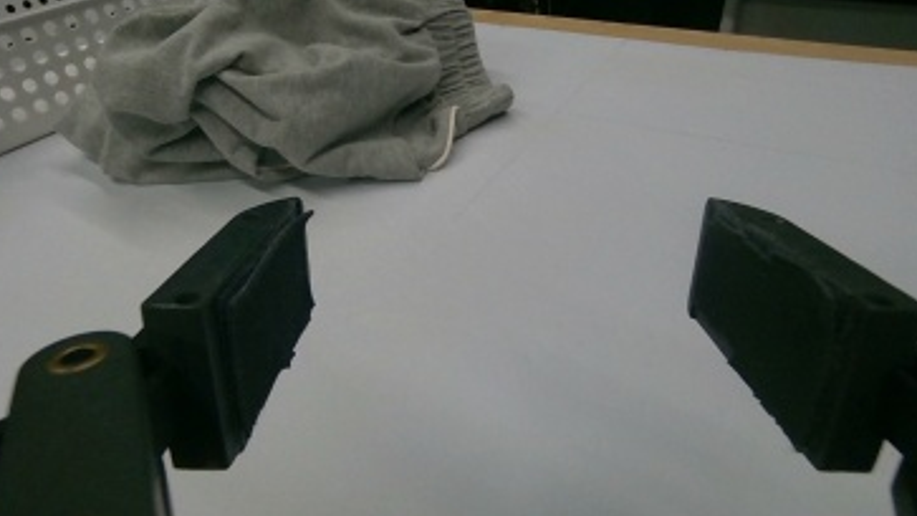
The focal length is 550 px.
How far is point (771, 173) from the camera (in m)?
0.29
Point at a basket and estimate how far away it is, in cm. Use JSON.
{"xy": [36, 26], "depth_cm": 37.7}
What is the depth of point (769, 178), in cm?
28.6
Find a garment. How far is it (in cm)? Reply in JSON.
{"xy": [289, 74], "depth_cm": 28.3}
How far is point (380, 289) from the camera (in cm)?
24.3
